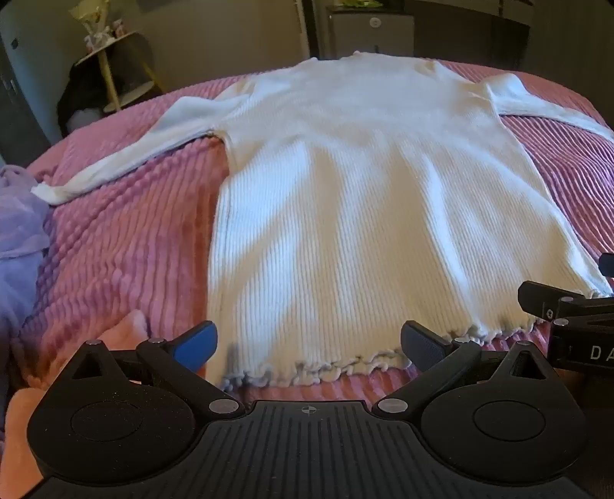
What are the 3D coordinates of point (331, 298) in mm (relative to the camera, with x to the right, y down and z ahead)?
(18, 35, 222)

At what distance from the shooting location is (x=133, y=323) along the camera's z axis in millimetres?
203

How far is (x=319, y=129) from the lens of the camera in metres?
0.338

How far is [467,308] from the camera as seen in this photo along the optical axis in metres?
0.186

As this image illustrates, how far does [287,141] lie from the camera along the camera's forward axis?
326mm

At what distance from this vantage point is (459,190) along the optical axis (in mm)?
265

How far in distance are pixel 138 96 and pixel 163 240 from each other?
66.32 inches

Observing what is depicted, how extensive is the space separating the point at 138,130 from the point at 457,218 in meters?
0.538

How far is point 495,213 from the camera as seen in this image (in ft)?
0.808

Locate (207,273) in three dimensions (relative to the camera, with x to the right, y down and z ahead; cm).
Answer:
(-9.1, 1.8, 24.7)

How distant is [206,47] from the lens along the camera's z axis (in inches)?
55.02

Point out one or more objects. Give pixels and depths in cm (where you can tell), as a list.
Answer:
- lilac garment (19,223)
- white ribbed long-sleeved garment (357,215): 26.2 cm
- pink bedspread (127,238): 28.0 cm
- orange-pink cloth (127,326): 20.3 cm

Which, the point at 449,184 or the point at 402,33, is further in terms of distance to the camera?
the point at 402,33

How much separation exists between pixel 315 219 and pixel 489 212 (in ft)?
0.590

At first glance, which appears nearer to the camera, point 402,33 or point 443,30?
point 402,33

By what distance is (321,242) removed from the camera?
251mm

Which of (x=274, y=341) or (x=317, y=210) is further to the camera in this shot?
(x=317, y=210)

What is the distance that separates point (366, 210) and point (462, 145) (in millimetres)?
175
